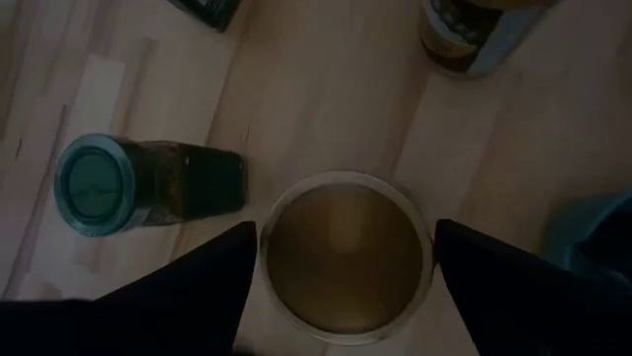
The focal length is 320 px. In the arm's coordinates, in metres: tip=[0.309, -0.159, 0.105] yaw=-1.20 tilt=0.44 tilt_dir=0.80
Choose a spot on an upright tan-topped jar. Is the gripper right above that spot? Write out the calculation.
Upright tan-topped jar: pixel (345, 251)
Going straight down, the gripper lands at: (347, 236)
Offset right in the picture ≈ -0.001 m
Offset up in the picture ≈ -0.004 m
Picture right, in the arm's axes = (cos(yaw), sin(yaw)) = (cos(-1.20), sin(-1.20)) = (0.362, -0.932)
Picture up, in the arm's axes = (-sin(yaw), cos(yaw)) = (0.932, 0.362)
Move = offset right * picture right + offset up * picture up = -0.001 * (0.362, -0.932) + (-0.004) * (0.932, 0.362) = (-0.004, -0.001) m
Goal = tip + move = (0.309, -0.159) + (-0.004, -0.001) = (0.305, -0.160) m
Distance to move = sqrt((-0.004)^2 + (-0.001)^2) = 0.004 m
Lined up (within 0.02 m)? 0.004 < 0.02, so yes
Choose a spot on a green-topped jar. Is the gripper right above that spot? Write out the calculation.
Green-topped jar: pixel (96, 185)
Going straight down, the gripper lands at: (347, 236)
Offset right in the picture ≈ -0.109 m
Offset up in the picture ≈ 0.019 m
Picture right, in the arm's axes = (cos(yaw), sin(yaw)) = (cos(-1.20), sin(-1.20)) = (0.362, -0.932)
Picture up, in the arm's axes = (-sin(yaw), cos(yaw)) = (0.932, 0.362)
Move = offset right * picture right + offset up * picture up = -0.109 * (0.362, -0.932) + 0.019 * (0.932, 0.362) = (-0.022, 0.108) m
Goal = tip + move = (0.309, -0.159) + (-0.022, 0.108) = (0.287, -0.051) m
Distance to move = sqrt((-0.022)^2 + 0.108^2) = 0.110 m
Lined up (within 0.02 m)? 0.110 >= 0.02, so no
